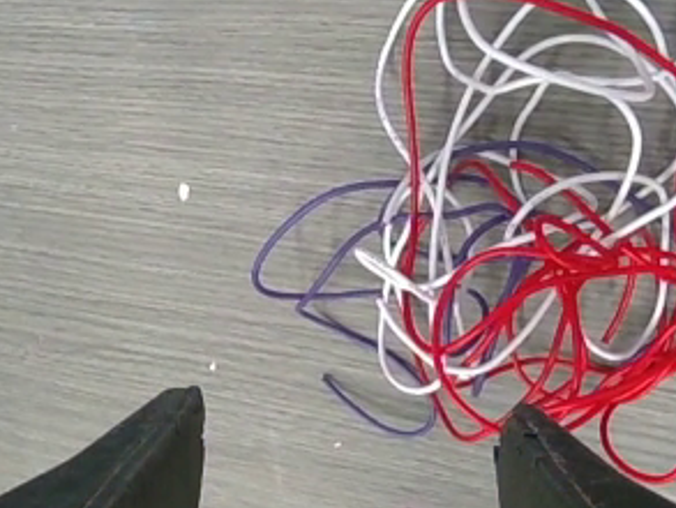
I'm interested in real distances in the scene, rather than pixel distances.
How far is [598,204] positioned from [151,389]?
17.0 cm

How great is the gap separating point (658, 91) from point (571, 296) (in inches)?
2.18

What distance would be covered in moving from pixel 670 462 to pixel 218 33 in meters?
0.18

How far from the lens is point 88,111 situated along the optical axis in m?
0.28

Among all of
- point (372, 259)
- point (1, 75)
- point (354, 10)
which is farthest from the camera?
point (1, 75)

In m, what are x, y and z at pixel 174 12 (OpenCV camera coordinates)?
(-0.045, -0.067, 0.257)

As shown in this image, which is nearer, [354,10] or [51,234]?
[354,10]

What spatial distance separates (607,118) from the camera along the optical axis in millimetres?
226

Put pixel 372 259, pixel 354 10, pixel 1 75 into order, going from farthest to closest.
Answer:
pixel 1 75, pixel 354 10, pixel 372 259

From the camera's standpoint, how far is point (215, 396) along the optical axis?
1.018 ft

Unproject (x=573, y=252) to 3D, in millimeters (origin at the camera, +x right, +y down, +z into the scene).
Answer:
(56, 0, 212)

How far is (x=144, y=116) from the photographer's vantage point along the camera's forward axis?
0.902 ft

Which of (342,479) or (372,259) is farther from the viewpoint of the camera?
(342,479)

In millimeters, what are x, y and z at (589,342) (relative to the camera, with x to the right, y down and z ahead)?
(70, 25, 249)

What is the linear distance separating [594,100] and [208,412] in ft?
0.55

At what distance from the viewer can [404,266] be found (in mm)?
249

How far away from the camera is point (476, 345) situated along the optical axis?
0.22m

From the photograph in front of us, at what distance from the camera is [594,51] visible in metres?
0.22

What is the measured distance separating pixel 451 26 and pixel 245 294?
4.22 inches

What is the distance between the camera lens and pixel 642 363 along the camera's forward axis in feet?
0.76

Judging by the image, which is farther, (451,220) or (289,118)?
(289,118)

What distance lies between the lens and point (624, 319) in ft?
0.81

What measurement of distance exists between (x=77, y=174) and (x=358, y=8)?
11.1 cm
